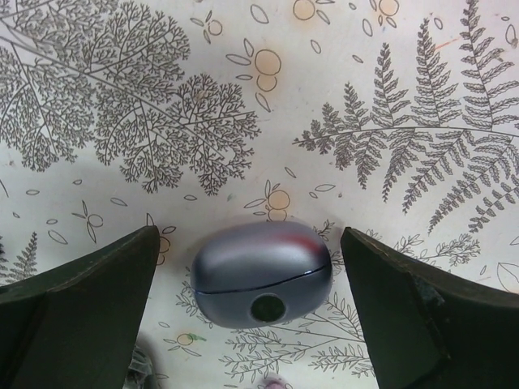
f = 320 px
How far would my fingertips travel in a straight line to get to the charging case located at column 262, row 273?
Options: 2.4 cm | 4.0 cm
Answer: 2.4 cm
